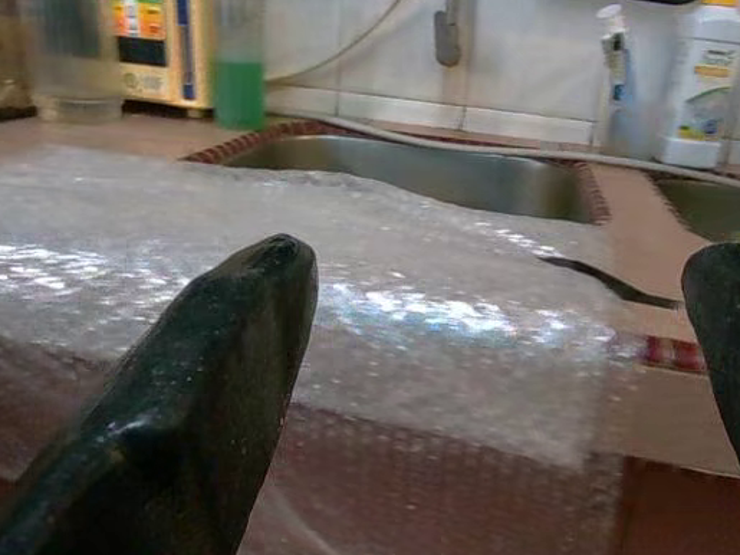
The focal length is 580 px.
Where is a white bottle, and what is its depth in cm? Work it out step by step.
Position in the image: (714, 32)
Edges: (674, 67), (733, 84)
Apparent size = √((733 − 674)² + (84 − 67)²) = 61 px
True size ≈ 7.2 cm
Depth = focal length × true size / apparent size = 580 × 7.2 / 61 = 68.5 cm
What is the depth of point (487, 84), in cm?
82.2
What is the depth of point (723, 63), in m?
0.70
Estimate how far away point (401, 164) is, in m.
0.78
